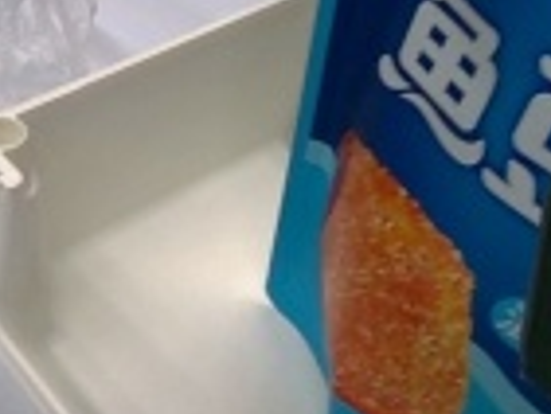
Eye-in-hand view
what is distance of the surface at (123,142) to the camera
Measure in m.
Approximately 0.331 m.
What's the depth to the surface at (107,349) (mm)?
318 mm.
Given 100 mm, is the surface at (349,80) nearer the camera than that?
No.
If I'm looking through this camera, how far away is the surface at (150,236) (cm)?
The depth is 36.1 cm.
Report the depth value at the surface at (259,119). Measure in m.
Estimated at 0.392 m.
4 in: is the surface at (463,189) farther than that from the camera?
Yes.
